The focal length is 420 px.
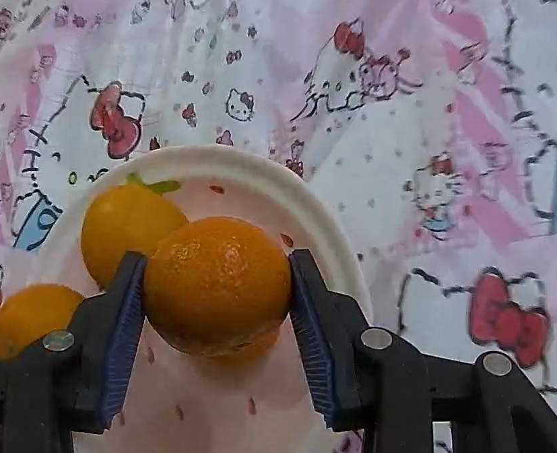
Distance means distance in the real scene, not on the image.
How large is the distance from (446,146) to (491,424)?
14.6 centimetres

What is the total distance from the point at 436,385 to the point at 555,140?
0.153 metres

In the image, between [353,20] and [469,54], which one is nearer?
[469,54]

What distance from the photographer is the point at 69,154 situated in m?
0.261

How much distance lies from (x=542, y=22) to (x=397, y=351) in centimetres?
20.0

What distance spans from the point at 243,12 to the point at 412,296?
18.6 cm

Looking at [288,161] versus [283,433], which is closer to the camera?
[283,433]

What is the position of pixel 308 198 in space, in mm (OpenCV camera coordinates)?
(14, -12, 188)

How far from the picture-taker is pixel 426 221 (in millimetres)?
177

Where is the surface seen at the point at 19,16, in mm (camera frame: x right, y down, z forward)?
(-254, -202, 313)

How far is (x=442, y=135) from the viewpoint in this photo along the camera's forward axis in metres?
0.184

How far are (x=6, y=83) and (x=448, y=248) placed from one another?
0.352m

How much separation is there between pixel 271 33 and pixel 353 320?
0.194m

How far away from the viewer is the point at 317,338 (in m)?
0.087

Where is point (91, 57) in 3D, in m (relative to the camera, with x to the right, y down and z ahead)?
(-0.143, -0.128, 0.276)

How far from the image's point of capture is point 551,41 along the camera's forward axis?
17.0 centimetres

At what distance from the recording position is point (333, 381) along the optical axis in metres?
0.075

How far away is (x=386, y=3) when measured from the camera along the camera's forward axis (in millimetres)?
214

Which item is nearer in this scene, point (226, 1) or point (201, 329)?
point (201, 329)

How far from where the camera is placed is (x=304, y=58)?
22.7 centimetres

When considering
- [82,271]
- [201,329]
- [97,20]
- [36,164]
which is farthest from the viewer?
[97,20]

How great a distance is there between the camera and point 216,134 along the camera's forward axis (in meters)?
0.226

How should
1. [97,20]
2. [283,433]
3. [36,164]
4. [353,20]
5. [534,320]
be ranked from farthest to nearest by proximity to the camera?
[97,20] → [36,164] → [353,20] → [283,433] → [534,320]
